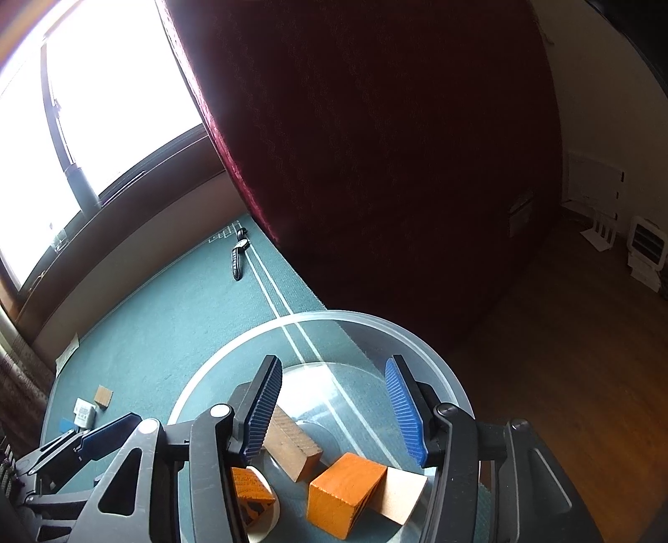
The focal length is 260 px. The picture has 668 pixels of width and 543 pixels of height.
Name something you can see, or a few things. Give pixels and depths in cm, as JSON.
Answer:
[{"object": "bowl", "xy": [375, 326], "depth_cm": 17.9}, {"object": "orange cube", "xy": [346, 492], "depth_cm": 10.7}, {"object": "pale block", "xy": [400, 492], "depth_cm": 10.4}]

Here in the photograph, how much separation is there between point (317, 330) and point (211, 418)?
0.150 m

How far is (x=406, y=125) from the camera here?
1.415 ft

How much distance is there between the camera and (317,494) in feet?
0.360

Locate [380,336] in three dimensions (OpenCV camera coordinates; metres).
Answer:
(0.031, 0.030, 0.179)

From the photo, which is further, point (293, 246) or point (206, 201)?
point (206, 201)

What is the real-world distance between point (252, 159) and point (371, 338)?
1.124ft

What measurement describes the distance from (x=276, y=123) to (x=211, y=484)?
1.446 ft

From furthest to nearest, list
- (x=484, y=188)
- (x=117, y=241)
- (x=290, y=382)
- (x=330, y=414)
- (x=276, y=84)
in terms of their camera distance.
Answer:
(x=484, y=188) → (x=117, y=241) → (x=276, y=84) → (x=290, y=382) → (x=330, y=414)

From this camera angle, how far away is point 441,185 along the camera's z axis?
1.762 ft

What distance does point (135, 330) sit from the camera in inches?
14.34

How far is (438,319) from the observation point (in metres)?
0.743

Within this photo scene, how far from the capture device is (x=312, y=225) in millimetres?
447

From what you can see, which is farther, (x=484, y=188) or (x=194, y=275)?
(x=484, y=188)

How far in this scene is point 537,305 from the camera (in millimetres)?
840

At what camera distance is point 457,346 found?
2.868ft

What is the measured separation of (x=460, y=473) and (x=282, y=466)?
0.127m

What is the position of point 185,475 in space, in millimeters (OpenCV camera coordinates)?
(-120, 144, 141)
